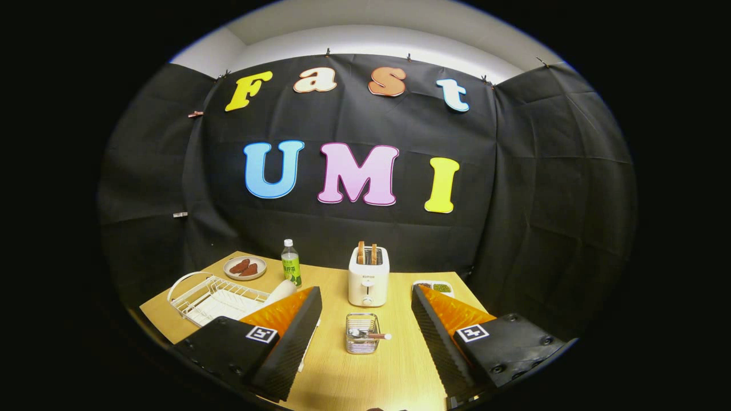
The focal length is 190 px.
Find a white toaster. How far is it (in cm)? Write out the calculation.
Position in the image: (366, 275)
Edges: (348, 276), (388, 276)
Size in the image = 388 − 348 = 40 px
Physical size ≈ 11.5 cm
Depth = focal length × physical size ÷ size in the image = 190 × 11.5 ÷ 40 = 54.6 cm
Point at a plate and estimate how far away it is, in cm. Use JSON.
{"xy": [254, 260], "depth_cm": 71.6}
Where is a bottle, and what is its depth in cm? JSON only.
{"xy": [290, 257], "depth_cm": 56.9}
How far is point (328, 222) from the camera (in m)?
0.830
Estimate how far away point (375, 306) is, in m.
0.544
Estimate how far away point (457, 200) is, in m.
0.875
